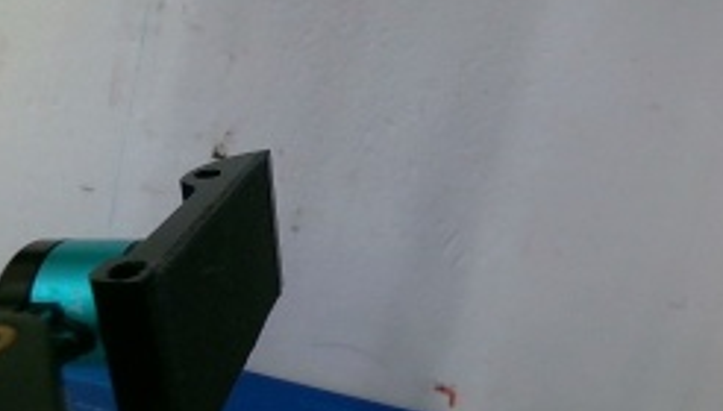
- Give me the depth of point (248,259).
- 3.8 in or so.
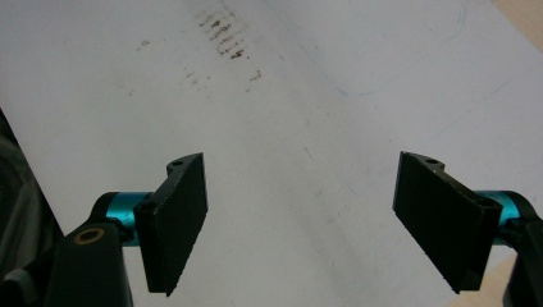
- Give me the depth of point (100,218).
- 2.9 in or so.
